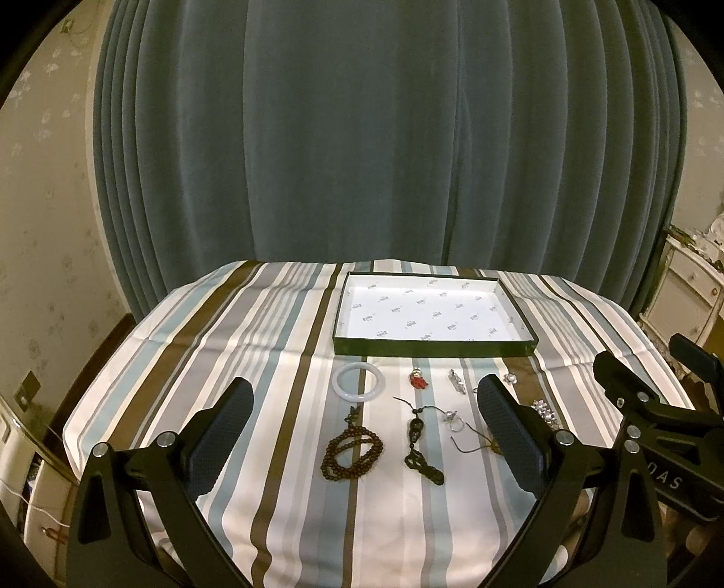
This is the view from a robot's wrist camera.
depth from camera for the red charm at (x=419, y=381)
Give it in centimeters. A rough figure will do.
36cm

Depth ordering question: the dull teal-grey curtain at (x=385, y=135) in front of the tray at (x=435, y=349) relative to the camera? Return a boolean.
false

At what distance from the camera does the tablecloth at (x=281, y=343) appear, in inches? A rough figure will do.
17in

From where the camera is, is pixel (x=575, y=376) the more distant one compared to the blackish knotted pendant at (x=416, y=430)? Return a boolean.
true

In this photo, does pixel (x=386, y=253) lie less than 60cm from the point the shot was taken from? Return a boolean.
false

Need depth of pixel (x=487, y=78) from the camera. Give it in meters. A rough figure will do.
0.58m

